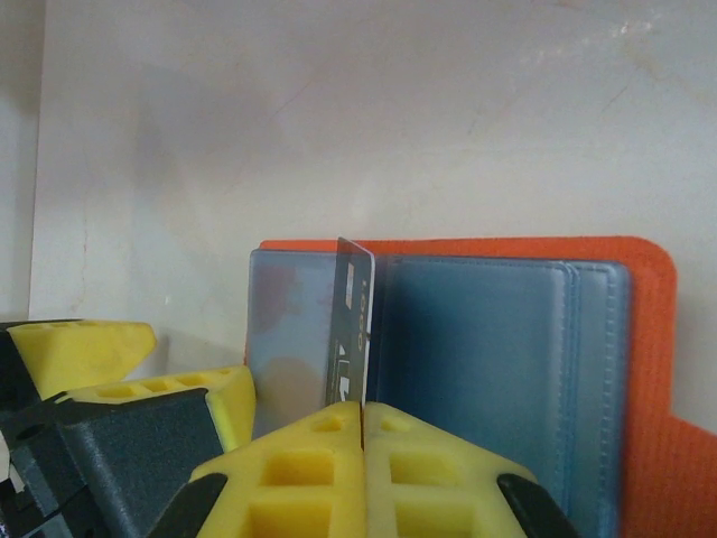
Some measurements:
distance from camera to the surface at x=285, y=417 ... 155 millimeters
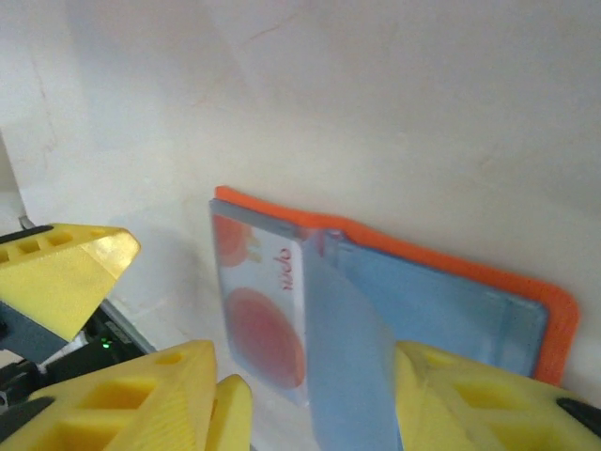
distance from camera to the surface at x=451, y=267 ... 111 millimeters
